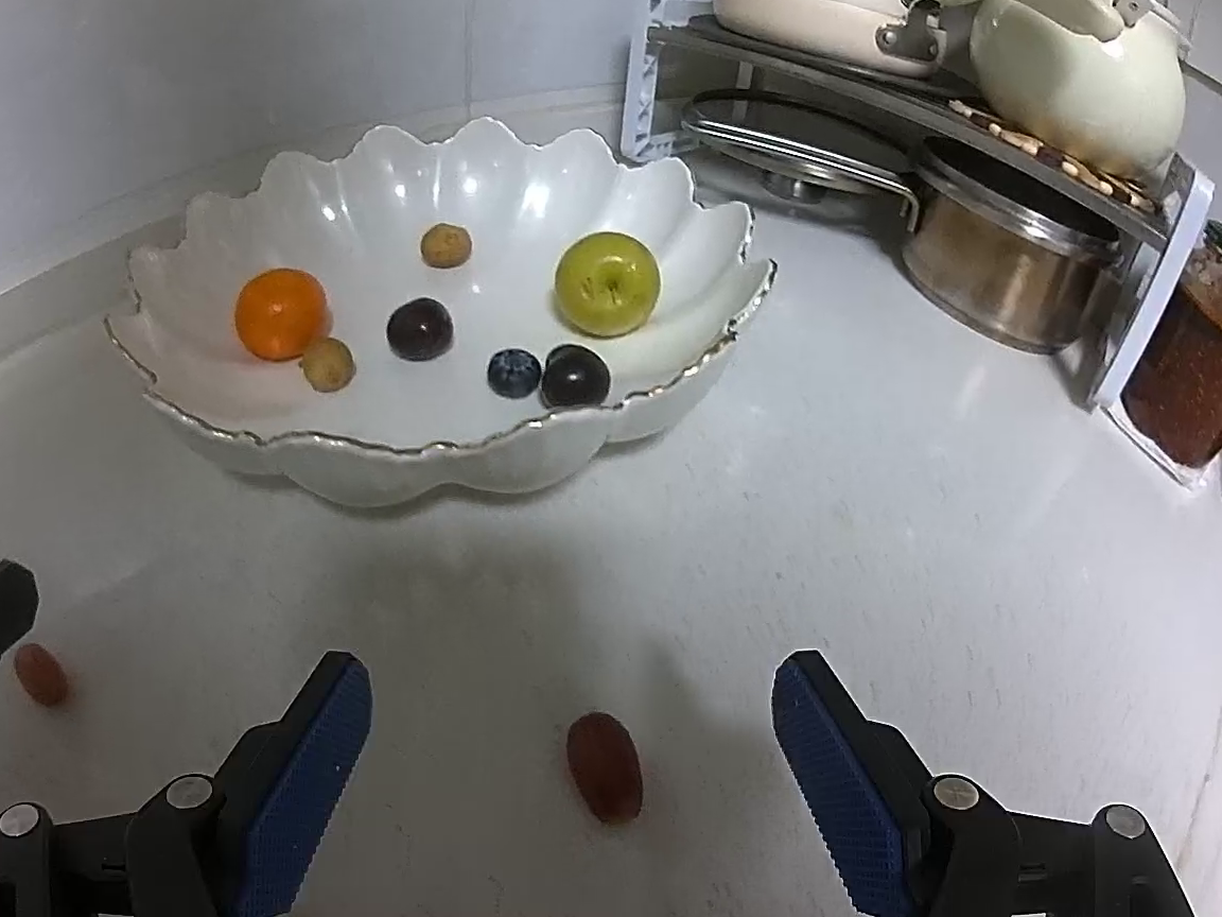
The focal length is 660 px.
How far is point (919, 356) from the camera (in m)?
0.332
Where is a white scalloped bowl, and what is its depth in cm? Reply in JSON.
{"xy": [294, 440], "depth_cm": 15.6}
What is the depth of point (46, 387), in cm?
27.6
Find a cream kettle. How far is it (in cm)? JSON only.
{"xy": [1036, 14], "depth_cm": 21.7}
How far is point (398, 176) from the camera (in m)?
0.342
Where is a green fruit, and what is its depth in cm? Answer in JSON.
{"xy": [606, 277], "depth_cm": 27.5}
